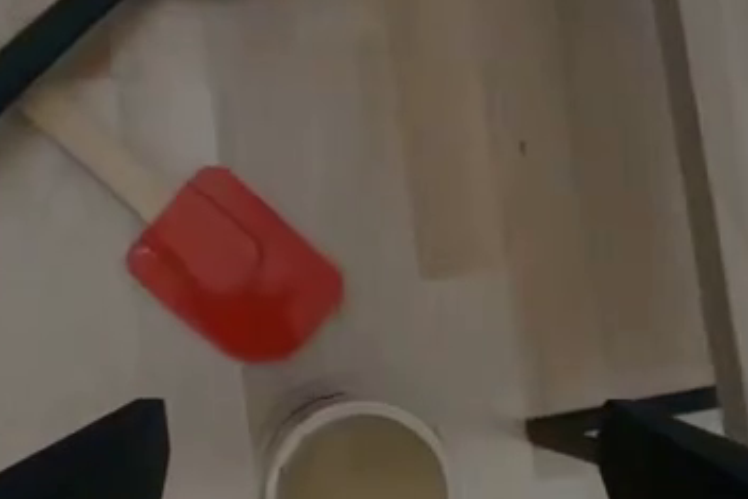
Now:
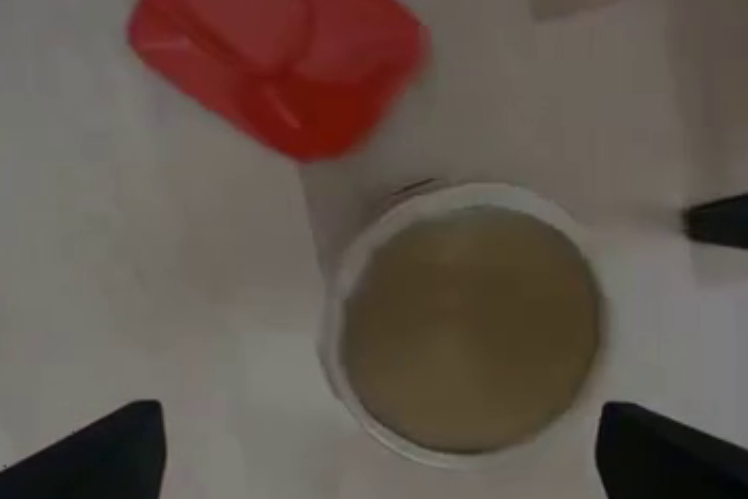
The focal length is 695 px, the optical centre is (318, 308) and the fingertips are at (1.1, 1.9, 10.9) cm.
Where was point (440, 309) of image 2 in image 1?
[344, 481]
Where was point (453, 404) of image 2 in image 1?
out of view
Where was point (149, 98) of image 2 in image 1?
[134, 308]
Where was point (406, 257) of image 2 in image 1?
[326, 442]
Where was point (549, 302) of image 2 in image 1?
[413, 482]
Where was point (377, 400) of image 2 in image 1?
out of view
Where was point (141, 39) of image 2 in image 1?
[136, 264]
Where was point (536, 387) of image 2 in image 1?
out of view
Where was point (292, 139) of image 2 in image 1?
[243, 345]
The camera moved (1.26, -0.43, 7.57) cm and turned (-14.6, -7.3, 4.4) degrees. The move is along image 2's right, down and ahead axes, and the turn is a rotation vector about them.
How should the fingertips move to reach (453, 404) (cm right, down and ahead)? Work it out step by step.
Match in image 1: out of view, so can't triangulate
Estimated depth ≈ 14.6 cm
Right of the camera = (x - centre x) × depth / focal length = (453 - 318) × 14.6 / 695 = 2.8 cm
Down from the camera = (y - centre y) × depth / focal length = (404 - 308) × 14.6 / 695 = 2.0 cm
From the fingertips = (right, down, depth) - fingertips = (2.8, 2.0, 14.6) - (1.1, 1.9, 10.9) = (1.7, 0.1, 3.7) cm
Would closing now pinch that exact spot? no
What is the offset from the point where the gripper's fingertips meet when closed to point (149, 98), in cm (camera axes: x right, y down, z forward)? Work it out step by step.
Match in image 1: (134, 308)
Lens distortion: small
Corrected for the turn = (134, 308) rotated by (14.6, 7.3, -4.4) degrees = (216, 140)
Disparity in x = 216 - 149 = 67 px
Pixels from centre = 216 - 318 = -102 px
Depth = (focal length × move right - pixels from centre × move ahead) / disparity = (695 × 1.26 - (-102) × 7.57) / 67 = (875.7 - (-772.14)) / 67 = 1647.84 / 67 = 24.6 cm
Right of the camera = (x - centre x) × depth / focal length = (149 - 318) × 24.6 / 695 = -6.0 cm
Down from the camera = (y - centre y) × depth / focal length = (98 - 308) × 24.6 / 695 = -7.4 cm
From the fingertips = (right, down, depth) - fingertips = (-6.0, -7.4, 24.6) - (1.1, 1.9, 10.9) = (-7.1, -9.3, 13.7) cm
Would closing now pinch that exact spot? no
